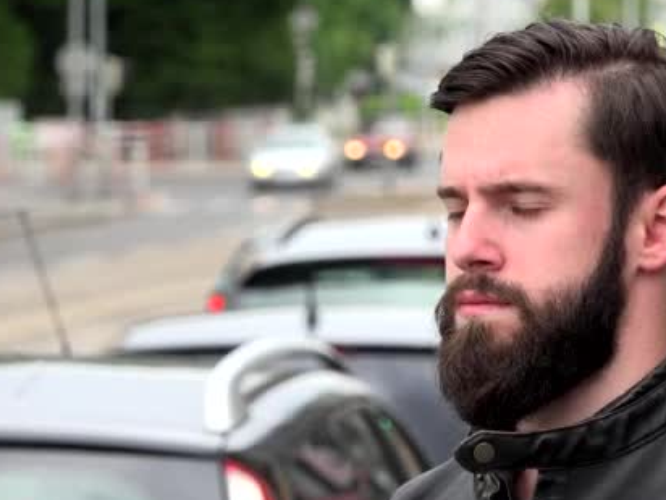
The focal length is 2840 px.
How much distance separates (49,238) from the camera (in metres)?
46.8

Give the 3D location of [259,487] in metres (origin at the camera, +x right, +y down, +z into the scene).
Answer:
(-0.12, 0.39, 4.69)

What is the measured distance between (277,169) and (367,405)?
57.8 meters

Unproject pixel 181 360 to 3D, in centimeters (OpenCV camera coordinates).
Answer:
(-32, 24, 607)

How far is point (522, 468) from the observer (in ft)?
9.14

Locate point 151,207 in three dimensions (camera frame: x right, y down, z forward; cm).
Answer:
(-370, -86, 5780)

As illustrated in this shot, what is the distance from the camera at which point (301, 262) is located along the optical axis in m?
10.9

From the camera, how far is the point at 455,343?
9.28ft

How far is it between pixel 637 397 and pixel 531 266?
0.55 feet

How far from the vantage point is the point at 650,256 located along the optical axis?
2872mm

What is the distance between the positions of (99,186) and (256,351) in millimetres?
56880

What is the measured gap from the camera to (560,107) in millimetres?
2865

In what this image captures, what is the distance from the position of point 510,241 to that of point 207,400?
214 cm

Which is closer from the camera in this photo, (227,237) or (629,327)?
(629,327)

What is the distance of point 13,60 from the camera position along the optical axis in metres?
79.5

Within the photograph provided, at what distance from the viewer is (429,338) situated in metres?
8.43

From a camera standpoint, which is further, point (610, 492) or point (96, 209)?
point (96, 209)

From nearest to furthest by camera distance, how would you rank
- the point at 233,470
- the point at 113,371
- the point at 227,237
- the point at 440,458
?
the point at 233,470, the point at 113,371, the point at 440,458, the point at 227,237

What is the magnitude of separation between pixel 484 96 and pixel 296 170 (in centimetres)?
6086

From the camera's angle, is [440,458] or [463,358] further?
[440,458]

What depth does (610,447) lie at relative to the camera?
2.78m

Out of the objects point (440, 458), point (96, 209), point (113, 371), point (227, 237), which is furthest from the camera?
point (96, 209)

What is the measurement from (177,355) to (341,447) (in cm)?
278
